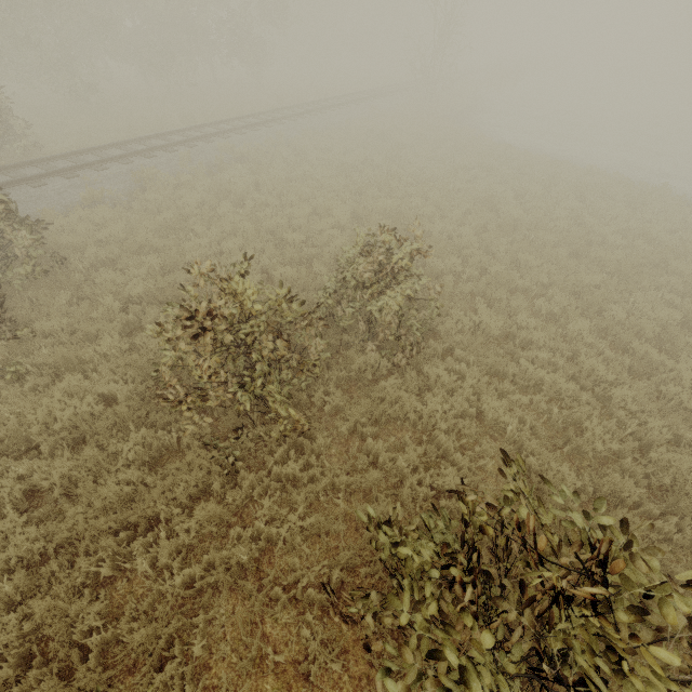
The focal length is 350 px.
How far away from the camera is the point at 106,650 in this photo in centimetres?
374

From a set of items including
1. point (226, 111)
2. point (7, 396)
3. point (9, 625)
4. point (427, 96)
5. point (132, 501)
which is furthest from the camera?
point (427, 96)

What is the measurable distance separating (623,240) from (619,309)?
4.20 metres

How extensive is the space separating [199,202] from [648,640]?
13323mm

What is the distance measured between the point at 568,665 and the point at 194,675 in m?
3.62

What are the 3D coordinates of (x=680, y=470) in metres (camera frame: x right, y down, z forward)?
(4.89, 1.82, 5.05)

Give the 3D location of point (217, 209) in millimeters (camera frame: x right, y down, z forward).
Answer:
(-3972, -4240, 10727)

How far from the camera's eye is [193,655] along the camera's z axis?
3736mm

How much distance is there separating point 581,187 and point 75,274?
56.5ft

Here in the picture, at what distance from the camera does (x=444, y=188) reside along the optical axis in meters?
12.8

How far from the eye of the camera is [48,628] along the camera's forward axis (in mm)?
3578

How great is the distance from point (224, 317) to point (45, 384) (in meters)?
4.56

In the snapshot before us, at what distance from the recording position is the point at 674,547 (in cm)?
476

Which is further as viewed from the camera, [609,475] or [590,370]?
[590,370]

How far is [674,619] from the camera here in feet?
5.66

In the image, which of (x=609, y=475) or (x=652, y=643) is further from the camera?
(x=609, y=475)

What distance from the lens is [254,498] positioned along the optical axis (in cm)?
462

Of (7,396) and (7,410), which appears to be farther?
(7,396)

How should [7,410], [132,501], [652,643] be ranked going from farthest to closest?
[7,410] > [132,501] > [652,643]

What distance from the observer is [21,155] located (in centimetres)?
1323

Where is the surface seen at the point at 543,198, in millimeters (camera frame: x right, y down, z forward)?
(7708, -5765, 13516)

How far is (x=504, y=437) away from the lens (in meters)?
5.93
